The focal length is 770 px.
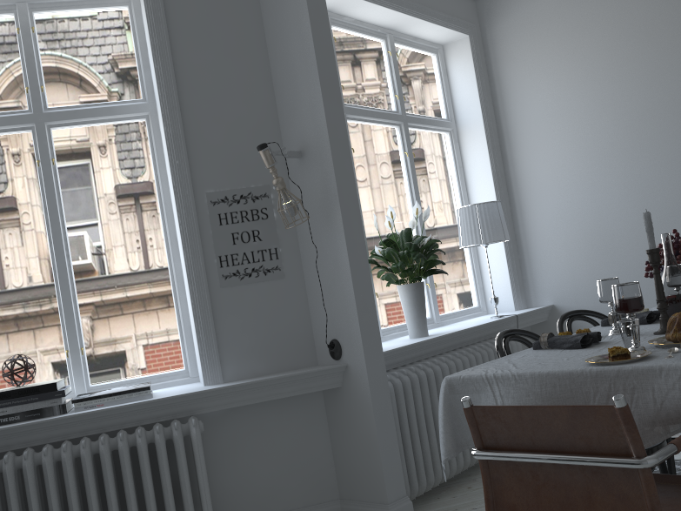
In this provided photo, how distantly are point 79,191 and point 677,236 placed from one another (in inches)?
112

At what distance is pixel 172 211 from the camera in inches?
155

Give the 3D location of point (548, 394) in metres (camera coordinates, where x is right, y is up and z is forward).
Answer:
(0.60, -0.40, 2.23)

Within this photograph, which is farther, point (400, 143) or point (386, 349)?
point (400, 143)

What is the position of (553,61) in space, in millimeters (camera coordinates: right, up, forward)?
(1533, 1395, 5602)

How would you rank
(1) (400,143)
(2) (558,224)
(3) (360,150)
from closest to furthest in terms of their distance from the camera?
(3) (360,150) < (1) (400,143) < (2) (558,224)

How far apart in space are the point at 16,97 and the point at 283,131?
134cm

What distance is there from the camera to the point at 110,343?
3839mm

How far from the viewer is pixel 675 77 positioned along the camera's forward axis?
17.3 feet

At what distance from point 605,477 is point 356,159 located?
3214 mm

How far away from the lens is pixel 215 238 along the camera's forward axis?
3660 millimetres

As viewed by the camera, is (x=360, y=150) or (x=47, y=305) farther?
(x=360, y=150)

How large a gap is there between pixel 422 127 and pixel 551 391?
3.46 metres

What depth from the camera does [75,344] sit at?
3765mm

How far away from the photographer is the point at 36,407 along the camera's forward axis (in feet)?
10.9

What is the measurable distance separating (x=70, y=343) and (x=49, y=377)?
0.20 m

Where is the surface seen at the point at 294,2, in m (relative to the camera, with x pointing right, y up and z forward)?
(-0.22, 1.19, 3.65)

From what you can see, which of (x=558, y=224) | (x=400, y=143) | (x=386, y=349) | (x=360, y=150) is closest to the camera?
(x=386, y=349)

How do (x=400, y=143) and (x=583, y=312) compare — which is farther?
(x=400, y=143)

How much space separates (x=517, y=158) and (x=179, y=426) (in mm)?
3434

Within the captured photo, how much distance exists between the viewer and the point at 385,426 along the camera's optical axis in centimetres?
354

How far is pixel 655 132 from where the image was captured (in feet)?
17.5

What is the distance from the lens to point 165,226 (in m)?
3.94
